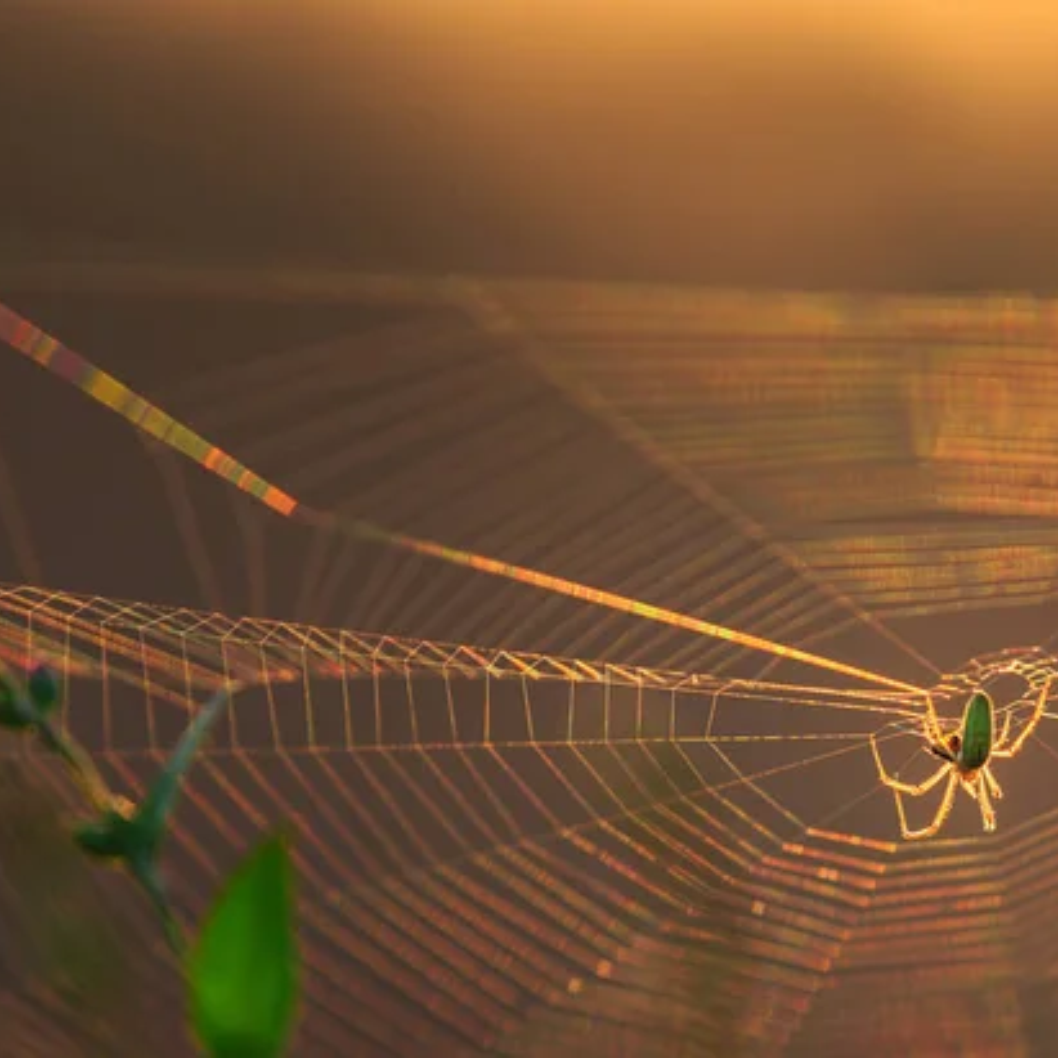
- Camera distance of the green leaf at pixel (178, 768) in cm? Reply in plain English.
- Looking through the camera, the green leaf at pixel (178, 768) is about 24.0 centimetres away.
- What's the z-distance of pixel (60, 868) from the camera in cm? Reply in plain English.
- The camera is separated from pixel (60, 868) by 27.0 centimetres.
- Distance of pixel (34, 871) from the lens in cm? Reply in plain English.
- Looking through the camera, pixel (34, 871) is about 26.6 centimetres away.
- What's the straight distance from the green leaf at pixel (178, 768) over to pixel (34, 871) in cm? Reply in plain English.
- The distance from the green leaf at pixel (178, 768) to pixel (34, 871) is 3.4 centimetres.
